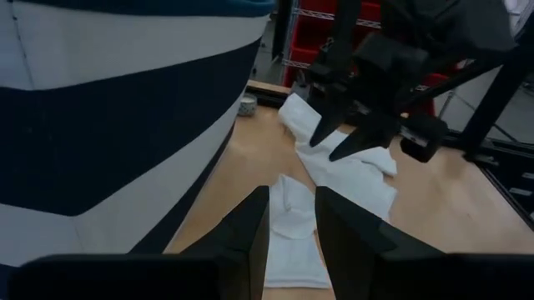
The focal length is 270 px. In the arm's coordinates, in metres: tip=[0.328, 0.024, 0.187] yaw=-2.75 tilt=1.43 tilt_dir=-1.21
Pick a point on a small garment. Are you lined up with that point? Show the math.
Small garment: at (287, 229)
Spot straight below the gripper: below the picture
Offset right in the picture ≈ 0.043 m
Offset up in the picture ≈ 0.168 m
Picture right, in the arm's axes = (cos(yaw), sin(yaw)) = (cos(-2.75), sin(-2.75)) = (-0.924, -0.382)
Picture up, in the arm's axes = (-sin(yaw), cos(yaw)) = (0.382, -0.924)
Move = offset right × picture right + offset up × picture up = 0.043 × (-0.924, -0.382) + 0.168 × (0.382, -0.924) = (0.024, -0.172) m
New position = tip + move = (0.328, 0.024) + (0.024, -0.172) = (0.352, -0.148) m
Length of the move = √(0.024² + (-0.172)²) = 0.174 m
Lined up (within 0.02 m)? 0.174 ≥ 0.02, so no
